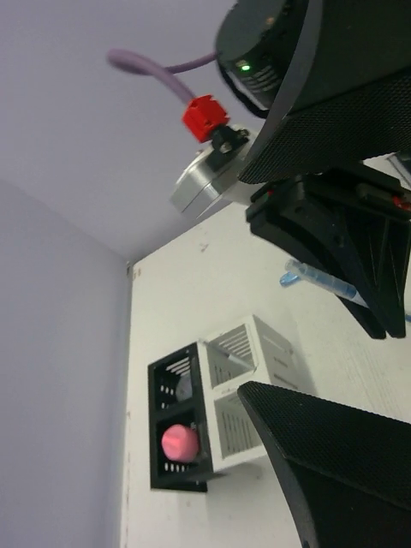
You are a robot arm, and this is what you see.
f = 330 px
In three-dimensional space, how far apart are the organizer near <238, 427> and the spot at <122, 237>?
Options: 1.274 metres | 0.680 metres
0.680 metres
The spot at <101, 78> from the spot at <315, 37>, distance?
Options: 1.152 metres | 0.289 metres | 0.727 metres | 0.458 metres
0.727 metres
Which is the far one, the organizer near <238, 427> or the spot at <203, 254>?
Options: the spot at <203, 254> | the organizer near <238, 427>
the spot at <203, 254>
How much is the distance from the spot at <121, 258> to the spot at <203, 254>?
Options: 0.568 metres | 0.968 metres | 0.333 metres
0.333 metres
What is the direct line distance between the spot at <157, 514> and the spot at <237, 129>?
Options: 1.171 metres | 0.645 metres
0.645 metres
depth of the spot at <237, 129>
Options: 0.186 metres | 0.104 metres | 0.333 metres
0.186 metres
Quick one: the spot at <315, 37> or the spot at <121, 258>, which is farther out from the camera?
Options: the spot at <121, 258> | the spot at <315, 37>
the spot at <121, 258>
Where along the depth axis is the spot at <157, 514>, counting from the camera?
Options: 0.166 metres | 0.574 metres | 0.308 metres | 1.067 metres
0.574 metres
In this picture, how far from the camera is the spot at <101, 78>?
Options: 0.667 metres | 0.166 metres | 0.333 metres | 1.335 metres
0.667 metres
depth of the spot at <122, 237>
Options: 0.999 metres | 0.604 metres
0.999 metres
